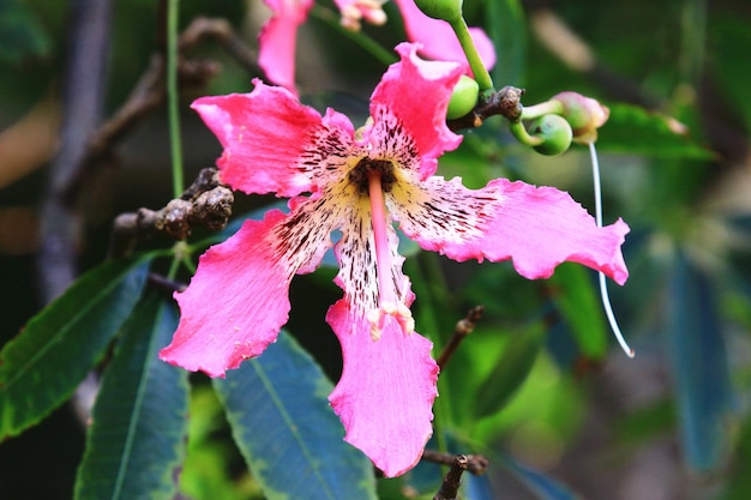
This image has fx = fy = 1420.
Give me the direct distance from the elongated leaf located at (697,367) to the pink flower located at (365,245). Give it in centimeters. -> 27.4
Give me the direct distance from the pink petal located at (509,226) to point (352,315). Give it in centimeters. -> 5.0
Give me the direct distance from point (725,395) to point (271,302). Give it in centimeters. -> 30.3
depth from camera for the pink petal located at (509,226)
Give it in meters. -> 0.391
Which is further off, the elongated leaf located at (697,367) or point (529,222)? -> elongated leaf located at (697,367)
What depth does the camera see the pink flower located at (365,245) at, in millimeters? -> 407
